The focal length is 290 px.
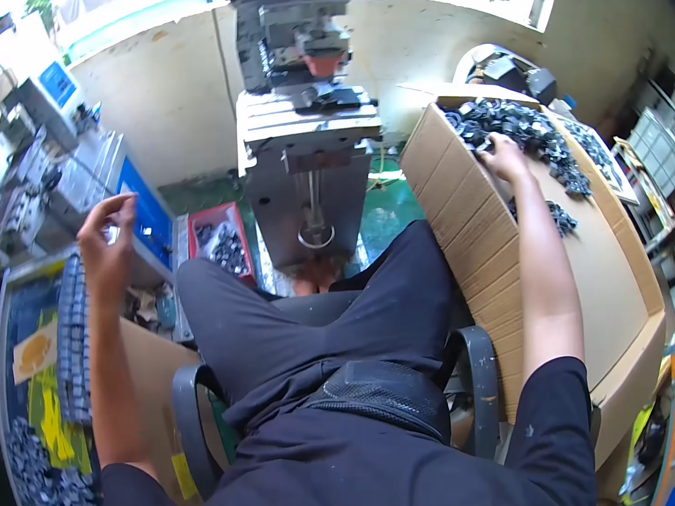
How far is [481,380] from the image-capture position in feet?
1.360

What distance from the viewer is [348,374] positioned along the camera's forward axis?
1.311 ft

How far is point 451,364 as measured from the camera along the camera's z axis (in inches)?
22.36

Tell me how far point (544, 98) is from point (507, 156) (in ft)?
3.194

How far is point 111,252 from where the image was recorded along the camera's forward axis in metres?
0.240

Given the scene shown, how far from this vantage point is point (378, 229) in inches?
54.54

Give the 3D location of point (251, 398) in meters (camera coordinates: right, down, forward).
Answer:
(-0.143, 0.248, 0.429)

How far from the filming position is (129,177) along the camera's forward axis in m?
0.774

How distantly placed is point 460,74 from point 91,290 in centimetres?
161.6

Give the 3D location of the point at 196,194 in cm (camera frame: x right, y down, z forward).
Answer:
(-77.0, -32.5, 142.4)

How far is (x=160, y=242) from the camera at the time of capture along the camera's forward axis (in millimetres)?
940

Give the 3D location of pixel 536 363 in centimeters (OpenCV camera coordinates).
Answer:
(22.1, 11.9, 24.2)

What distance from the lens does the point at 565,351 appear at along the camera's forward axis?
21.5 centimetres

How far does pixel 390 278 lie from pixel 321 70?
1.317ft

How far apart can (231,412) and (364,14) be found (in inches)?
53.87

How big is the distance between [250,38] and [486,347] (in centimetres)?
79.0

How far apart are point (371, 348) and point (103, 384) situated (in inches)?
16.82

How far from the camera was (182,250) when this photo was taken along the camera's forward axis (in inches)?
46.03
